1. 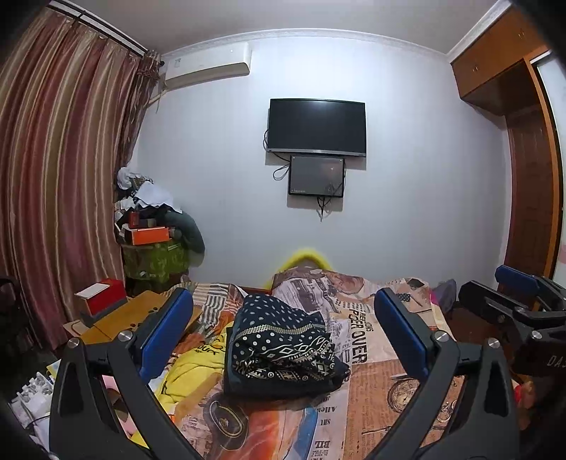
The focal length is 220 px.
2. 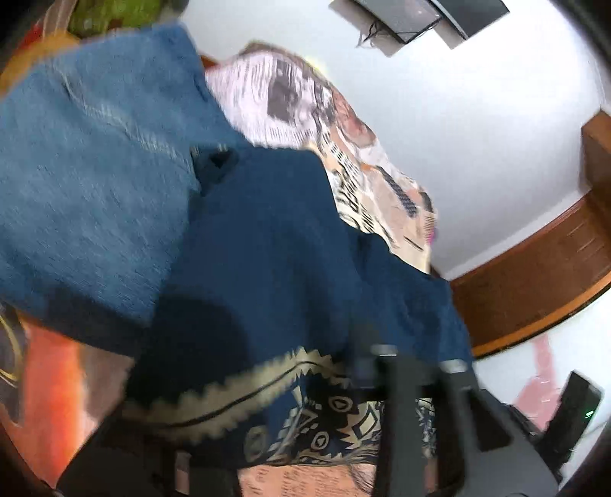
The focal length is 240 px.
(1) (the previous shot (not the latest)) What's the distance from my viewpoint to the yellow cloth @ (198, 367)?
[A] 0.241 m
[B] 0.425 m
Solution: B
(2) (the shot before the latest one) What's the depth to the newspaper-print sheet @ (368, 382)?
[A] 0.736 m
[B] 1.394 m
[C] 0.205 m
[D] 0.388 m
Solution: D
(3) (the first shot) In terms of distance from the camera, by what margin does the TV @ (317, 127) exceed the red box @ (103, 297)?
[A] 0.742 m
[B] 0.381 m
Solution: A
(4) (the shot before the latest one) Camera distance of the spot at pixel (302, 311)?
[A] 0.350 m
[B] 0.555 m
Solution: B
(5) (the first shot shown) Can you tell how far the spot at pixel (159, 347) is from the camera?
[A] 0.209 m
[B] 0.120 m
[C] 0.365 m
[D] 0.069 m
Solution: D
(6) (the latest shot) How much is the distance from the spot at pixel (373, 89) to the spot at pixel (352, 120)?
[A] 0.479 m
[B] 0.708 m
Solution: B
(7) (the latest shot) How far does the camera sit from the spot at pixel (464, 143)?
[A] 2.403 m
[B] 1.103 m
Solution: B
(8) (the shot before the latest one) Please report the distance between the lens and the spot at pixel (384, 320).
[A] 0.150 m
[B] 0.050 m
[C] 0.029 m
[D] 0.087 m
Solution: D
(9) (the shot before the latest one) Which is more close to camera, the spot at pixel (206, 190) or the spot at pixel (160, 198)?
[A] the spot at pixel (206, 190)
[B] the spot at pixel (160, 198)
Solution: B
